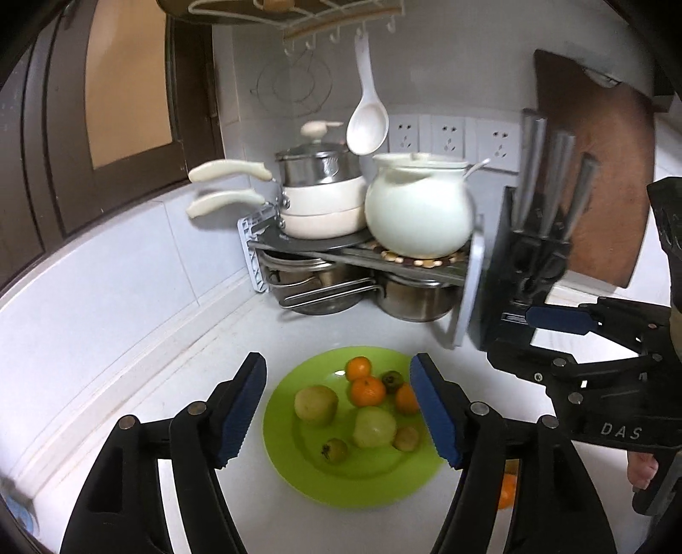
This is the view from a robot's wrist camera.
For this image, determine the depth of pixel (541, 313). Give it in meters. 0.146 m
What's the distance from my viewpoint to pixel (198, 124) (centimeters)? 38.1 cm
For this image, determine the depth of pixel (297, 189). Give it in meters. 0.376 m
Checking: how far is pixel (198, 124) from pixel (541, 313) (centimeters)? 58.4 cm
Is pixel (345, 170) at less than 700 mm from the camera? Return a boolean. true
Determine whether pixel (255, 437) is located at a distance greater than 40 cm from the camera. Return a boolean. false
